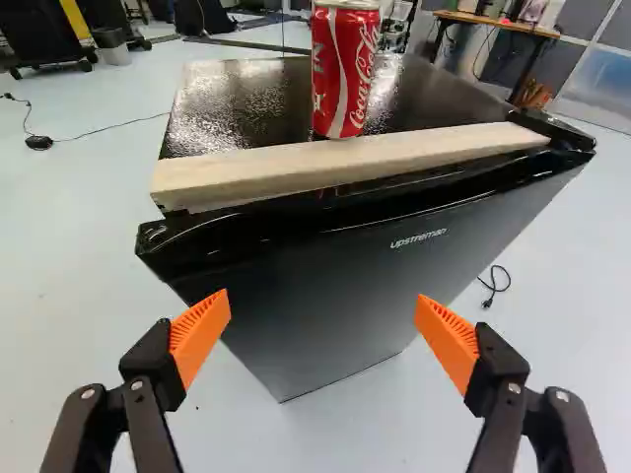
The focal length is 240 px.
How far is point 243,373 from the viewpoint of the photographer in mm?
759

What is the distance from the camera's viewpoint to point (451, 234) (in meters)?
0.297

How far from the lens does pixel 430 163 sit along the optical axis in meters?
0.249

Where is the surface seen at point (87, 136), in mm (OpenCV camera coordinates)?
(-1791, -836, 1716)

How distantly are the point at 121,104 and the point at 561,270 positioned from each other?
3.501 metres

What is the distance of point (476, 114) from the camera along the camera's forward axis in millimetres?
321

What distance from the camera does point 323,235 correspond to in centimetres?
22.4

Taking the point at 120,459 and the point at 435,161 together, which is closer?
the point at 435,161

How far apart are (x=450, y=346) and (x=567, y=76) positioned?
3862 mm

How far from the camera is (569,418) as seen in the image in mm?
90

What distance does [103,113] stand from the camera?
1976 millimetres

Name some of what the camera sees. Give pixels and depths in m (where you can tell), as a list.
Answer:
- fridge (306, 286)
- wooden strip (346, 163): 0.226 m
- can (346, 68): 0.201 m

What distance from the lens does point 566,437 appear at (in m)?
0.083

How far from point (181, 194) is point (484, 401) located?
0.246 m

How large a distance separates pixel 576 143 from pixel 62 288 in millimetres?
1520

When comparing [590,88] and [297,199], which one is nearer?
[297,199]

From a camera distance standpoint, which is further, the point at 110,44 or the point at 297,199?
the point at 110,44

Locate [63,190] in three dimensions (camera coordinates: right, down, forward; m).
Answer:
(-1.500, -0.327, 1.304)
